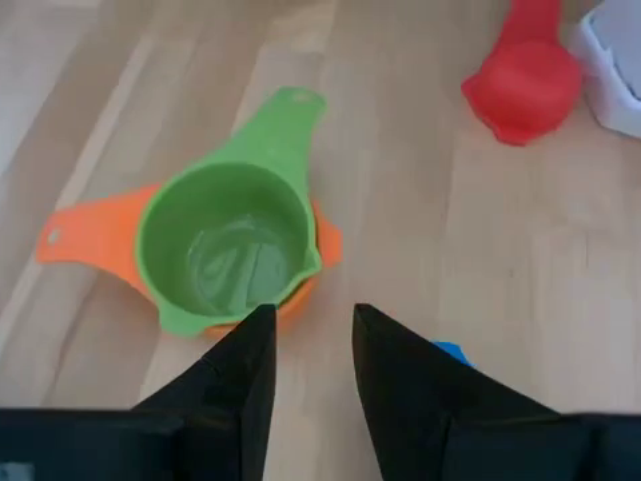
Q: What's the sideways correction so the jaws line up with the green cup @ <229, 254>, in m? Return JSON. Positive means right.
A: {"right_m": -0.03}
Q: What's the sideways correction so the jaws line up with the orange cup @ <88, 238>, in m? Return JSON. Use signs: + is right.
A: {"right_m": -0.10}
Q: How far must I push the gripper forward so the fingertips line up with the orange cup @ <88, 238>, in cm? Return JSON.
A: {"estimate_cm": 10}
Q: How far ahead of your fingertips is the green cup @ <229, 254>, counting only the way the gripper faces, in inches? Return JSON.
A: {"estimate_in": 5}
